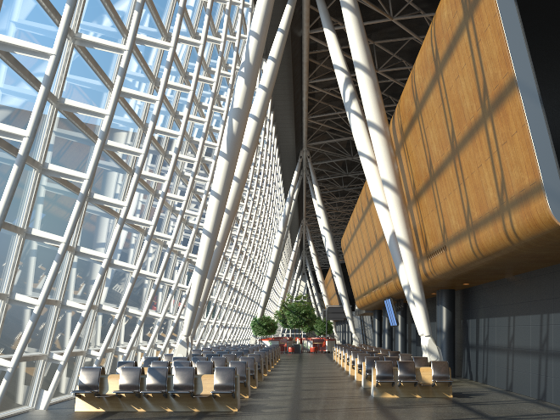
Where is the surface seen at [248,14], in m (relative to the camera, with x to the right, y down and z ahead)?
(-1.19, -7.25, 29.71)

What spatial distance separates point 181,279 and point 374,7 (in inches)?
561

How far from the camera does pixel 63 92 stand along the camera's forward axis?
524 inches

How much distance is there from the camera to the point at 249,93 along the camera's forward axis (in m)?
21.9

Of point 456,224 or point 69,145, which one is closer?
point 69,145

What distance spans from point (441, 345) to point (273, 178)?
24817 millimetres

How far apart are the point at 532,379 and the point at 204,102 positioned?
13759mm

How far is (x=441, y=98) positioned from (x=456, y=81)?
1390mm

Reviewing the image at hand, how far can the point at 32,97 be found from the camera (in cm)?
1210

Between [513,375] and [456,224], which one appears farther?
[513,375]

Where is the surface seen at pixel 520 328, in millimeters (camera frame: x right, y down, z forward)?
(6050, 2960, 18500)

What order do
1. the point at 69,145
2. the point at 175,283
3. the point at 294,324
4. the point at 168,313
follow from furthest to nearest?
1. the point at 294,324
2. the point at 168,313
3. the point at 175,283
4. the point at 69,145

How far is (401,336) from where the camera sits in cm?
3706

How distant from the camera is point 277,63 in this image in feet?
87.5

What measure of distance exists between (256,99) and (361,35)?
5.47m

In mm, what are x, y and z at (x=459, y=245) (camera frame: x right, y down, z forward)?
(4129, 820, 17244)

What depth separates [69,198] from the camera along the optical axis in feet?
47.9

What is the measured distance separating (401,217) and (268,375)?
8258 millimetres

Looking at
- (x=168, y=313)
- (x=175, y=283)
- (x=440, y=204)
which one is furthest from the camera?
(x=168, y=313)

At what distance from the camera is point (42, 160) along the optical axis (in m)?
12.8

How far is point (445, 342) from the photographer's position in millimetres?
25202

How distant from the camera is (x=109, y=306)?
19073 millimetres
